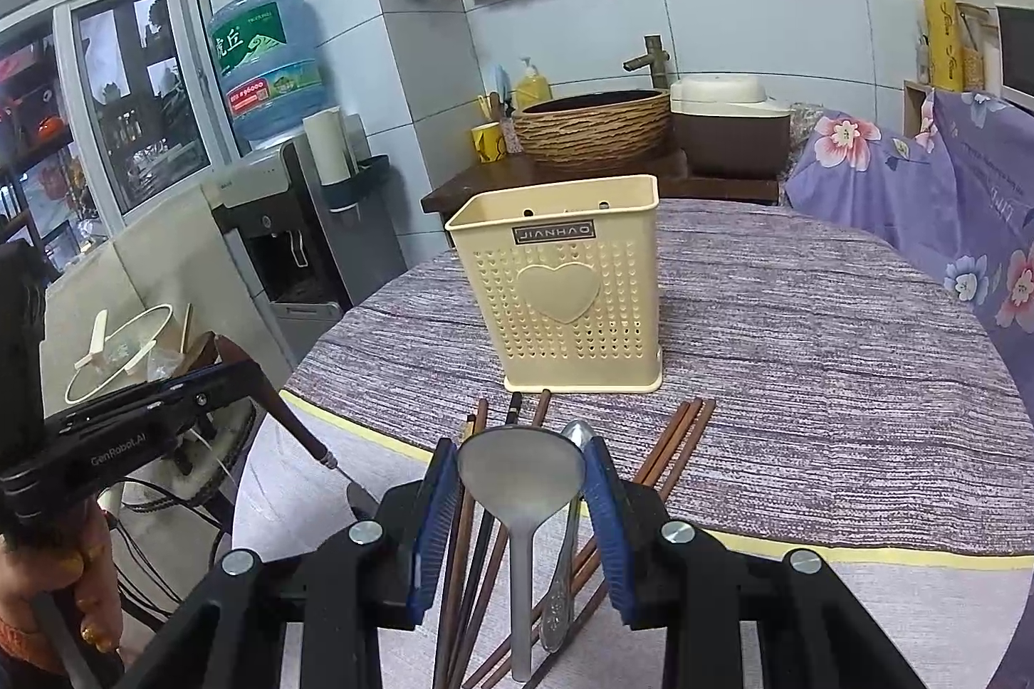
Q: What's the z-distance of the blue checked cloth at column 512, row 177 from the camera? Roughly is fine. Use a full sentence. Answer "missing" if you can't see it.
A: missing
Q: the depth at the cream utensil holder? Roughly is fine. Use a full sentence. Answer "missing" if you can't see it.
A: Looking through the camera, the cream utensil holder is about 0.29 metres away.
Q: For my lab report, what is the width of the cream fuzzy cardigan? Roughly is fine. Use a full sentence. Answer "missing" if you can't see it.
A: missing
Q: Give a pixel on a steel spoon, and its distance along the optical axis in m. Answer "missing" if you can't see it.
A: column 520, row 485, 0.12 metres
